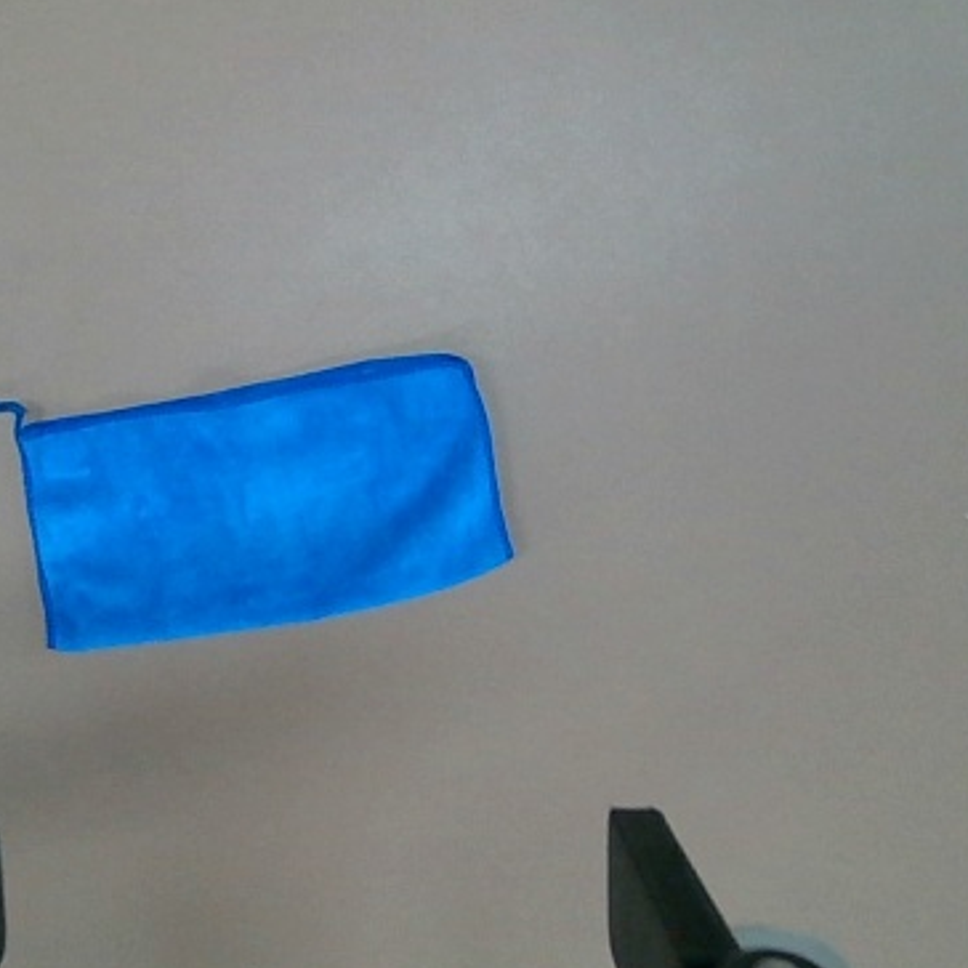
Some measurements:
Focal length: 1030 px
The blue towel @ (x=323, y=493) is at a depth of 25.0 in.
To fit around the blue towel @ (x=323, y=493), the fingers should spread 5.7 in.
